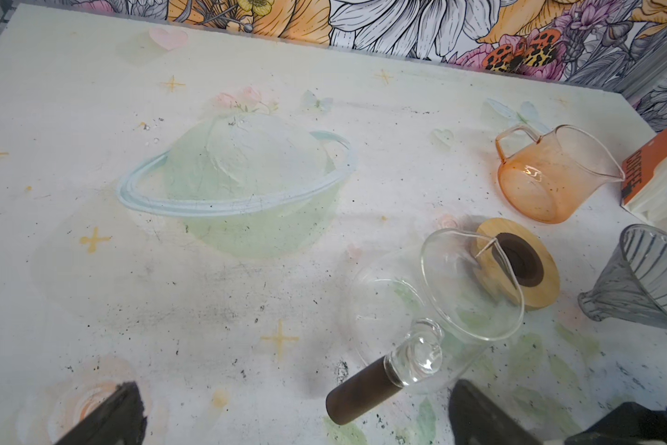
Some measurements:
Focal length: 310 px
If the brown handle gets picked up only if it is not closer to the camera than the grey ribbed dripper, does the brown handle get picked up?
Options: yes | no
no
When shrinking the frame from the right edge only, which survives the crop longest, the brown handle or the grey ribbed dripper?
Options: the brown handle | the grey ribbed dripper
the brown handle
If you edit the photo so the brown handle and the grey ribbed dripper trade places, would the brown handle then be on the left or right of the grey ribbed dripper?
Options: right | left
right
